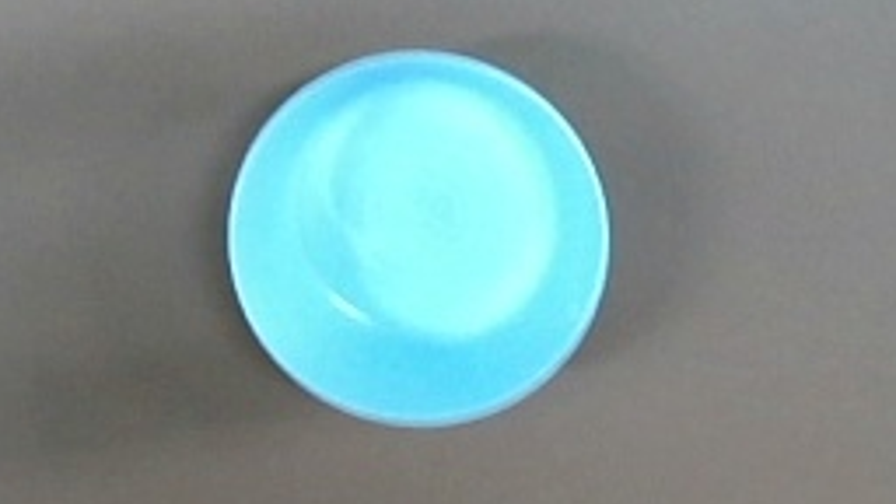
is the light blue bowl seen at (418, 239) thinner than 8cm across
1) Yes
2) No
2
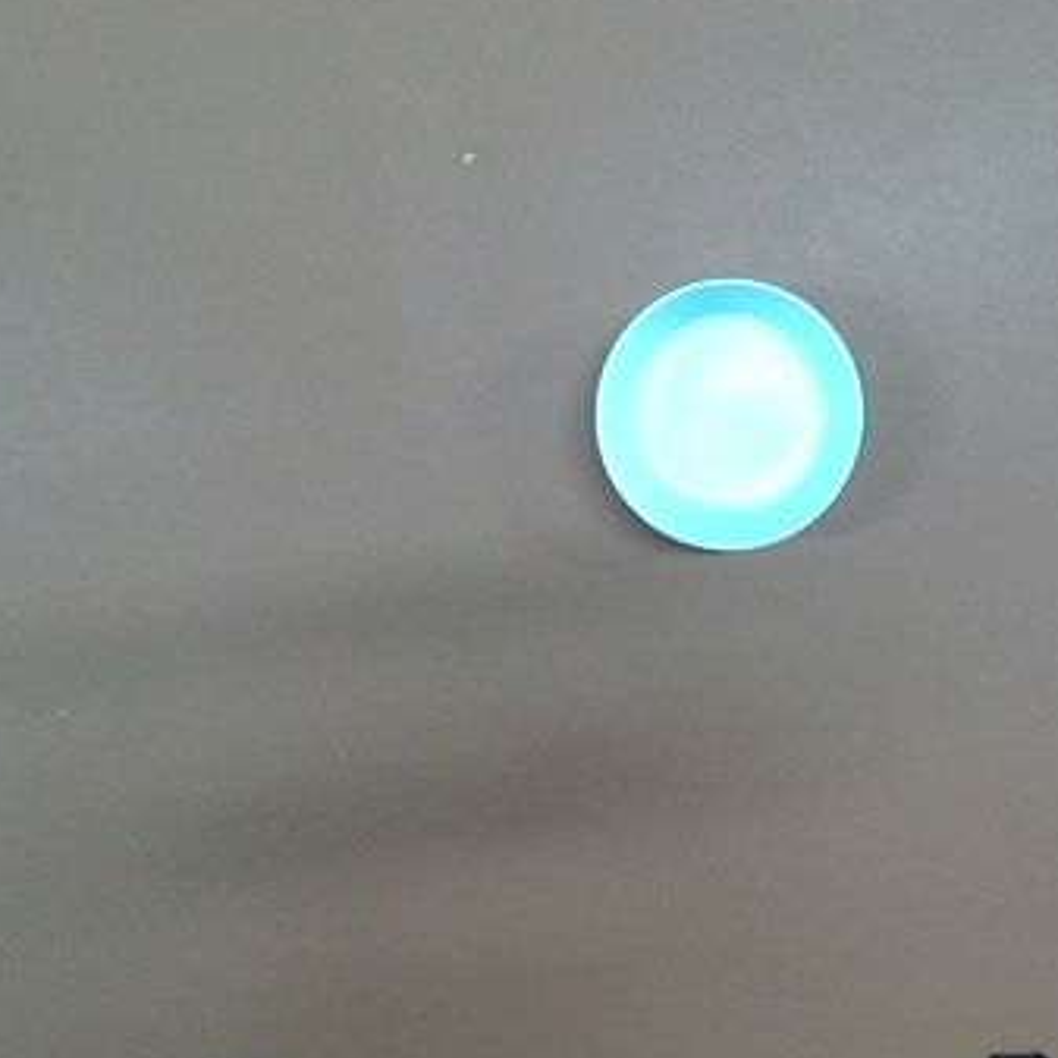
is the blue bowl seen at (733, 415) thinner than 25cm across
1) No
2) Yes
2
